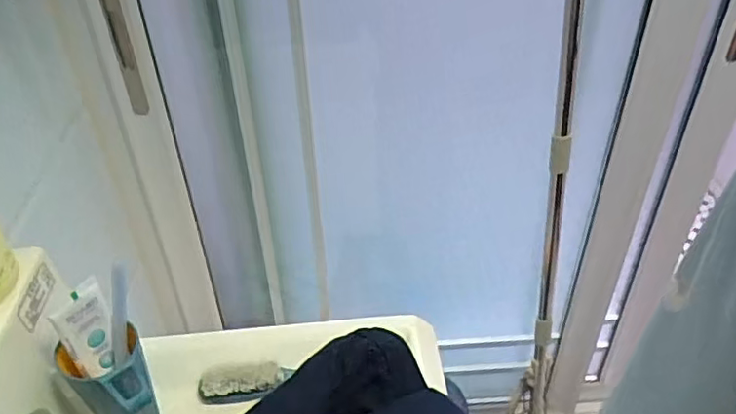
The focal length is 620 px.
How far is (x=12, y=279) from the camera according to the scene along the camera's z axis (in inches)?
20.78

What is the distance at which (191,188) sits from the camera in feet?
3.49

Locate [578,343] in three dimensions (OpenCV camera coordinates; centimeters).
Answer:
(48.6, 31.7, 141.3)

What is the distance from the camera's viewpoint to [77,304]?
0.53 metres

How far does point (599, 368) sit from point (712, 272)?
1344mm

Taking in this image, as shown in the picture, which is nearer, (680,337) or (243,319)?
(680,337)

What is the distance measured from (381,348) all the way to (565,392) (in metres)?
1.09

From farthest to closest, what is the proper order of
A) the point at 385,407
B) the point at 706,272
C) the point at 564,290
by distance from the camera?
the point at 564,290 → the point at 385,407 → the point at 706,272

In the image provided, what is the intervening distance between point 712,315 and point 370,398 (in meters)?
0.34

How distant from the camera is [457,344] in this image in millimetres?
1332

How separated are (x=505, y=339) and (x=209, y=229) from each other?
696 millimetres

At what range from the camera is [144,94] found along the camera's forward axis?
3.014 feet

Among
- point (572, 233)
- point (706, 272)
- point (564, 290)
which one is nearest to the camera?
point (706, 272)

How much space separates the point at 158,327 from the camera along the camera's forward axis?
1.17 metres

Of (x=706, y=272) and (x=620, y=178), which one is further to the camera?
(x=620, y=178)

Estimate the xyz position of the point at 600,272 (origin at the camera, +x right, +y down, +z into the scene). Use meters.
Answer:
(0.488, 0.139, 1.296)

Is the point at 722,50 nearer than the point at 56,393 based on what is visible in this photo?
No

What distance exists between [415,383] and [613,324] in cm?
99.1

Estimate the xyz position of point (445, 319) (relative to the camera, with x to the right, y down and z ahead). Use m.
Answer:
(0.201, 0.291, 1.575)

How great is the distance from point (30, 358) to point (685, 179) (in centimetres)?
116.5

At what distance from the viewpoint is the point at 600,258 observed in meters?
1.26

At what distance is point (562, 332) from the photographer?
1.36m

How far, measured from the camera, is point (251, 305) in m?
1.27
